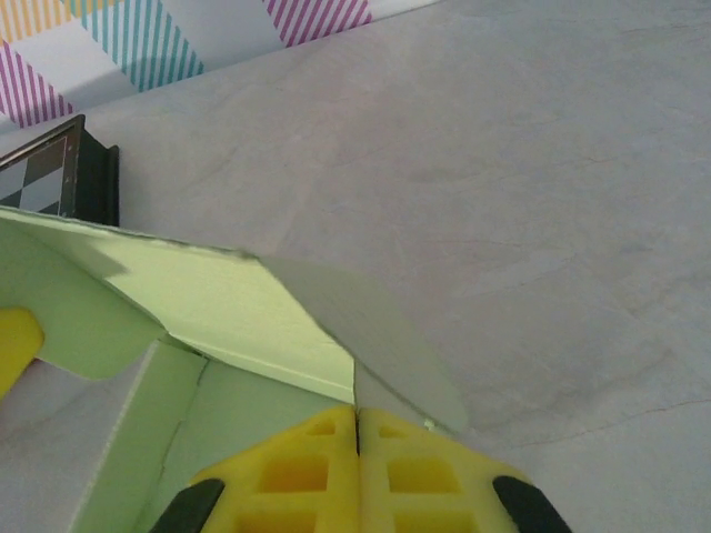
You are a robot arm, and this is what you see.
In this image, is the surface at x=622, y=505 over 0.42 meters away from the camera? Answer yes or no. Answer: no
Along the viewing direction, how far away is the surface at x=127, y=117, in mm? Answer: 438
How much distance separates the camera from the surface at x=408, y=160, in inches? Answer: 11.4
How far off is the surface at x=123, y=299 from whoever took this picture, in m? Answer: 0.189
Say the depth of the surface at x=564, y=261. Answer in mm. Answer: 224
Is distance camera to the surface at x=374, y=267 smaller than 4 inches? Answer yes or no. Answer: no
